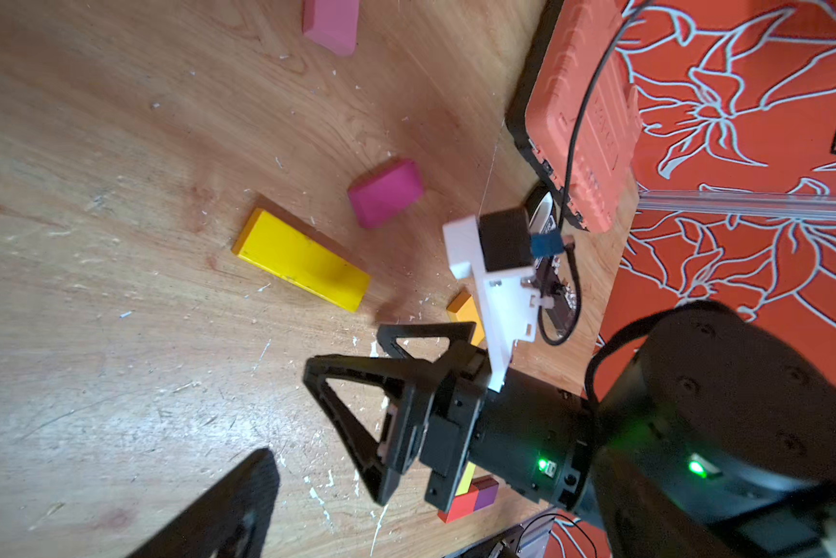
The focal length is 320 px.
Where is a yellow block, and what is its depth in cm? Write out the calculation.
Position in the image: (272, 246)
Opposite edges: (243, 229), (362, 297)
Size in pixels = √((362 - 243)² + (297 - 229)²) = 137 px
True size ≈ 9.1 cm
Distance from the camera = focal length × true size / size in pixels = 320 × 9.1 / 137 = 21.3 cm
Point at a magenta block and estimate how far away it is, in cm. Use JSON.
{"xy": [385, 196], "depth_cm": 24.9}
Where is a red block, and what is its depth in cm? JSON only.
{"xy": [465, 502], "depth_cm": 42.2}
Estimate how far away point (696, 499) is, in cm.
11.7
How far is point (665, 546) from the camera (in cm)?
6.5
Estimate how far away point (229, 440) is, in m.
0.21
